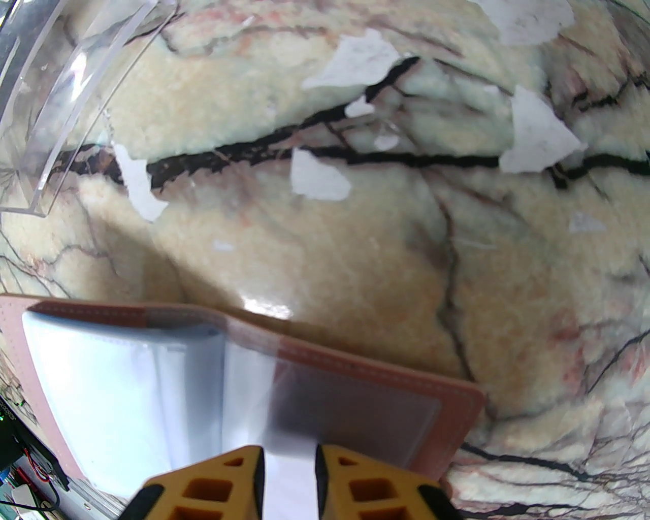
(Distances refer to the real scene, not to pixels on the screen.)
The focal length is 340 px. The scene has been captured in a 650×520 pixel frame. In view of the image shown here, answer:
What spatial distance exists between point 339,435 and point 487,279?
0.059m

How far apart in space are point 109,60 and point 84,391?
0.364 feet

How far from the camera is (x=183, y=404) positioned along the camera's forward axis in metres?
0.088

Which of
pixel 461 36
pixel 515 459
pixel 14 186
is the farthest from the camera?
pixel 14 186

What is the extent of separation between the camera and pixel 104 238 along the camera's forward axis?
0.355 ft

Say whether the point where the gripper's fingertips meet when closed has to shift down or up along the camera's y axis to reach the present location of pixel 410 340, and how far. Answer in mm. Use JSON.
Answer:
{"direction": "up", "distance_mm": 29}

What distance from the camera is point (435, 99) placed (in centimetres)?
6.5

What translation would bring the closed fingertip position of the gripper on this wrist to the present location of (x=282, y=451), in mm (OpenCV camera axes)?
(-6, 12, 7)

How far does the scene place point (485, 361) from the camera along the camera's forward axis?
3.00 inches

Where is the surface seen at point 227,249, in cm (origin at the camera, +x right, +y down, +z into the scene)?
(-1.8, -0.4, 9.2)

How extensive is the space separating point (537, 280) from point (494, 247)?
0.050 feet

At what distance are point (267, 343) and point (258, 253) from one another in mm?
24

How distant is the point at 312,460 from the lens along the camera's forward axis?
9.4 cm

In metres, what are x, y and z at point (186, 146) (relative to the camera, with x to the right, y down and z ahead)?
(-0.030, -0.032, 0.088)

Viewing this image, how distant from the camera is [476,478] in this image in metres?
0.086

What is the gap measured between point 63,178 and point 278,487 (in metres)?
0.145

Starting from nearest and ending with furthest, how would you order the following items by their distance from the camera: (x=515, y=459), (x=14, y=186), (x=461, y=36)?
1. (x=461, y=36)
2. (x=515, y=459)
3. (x=14, y=186)

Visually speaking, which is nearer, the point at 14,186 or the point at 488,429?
the point at 488,429

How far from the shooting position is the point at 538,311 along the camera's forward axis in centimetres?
6.8

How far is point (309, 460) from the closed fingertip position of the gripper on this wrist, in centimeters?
1.5

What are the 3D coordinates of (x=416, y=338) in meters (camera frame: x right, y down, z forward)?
(0.031, 0.019, 0.081)

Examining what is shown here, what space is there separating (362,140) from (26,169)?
0.153 meters

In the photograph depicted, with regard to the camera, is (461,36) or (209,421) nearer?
(461,36)

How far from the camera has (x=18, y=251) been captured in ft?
0.452

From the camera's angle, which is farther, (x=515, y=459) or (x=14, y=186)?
(x=14, y=186)

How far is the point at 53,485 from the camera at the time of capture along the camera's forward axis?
10.57 inches

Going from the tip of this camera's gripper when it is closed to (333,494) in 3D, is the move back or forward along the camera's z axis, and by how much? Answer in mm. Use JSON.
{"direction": "back", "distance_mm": 31}
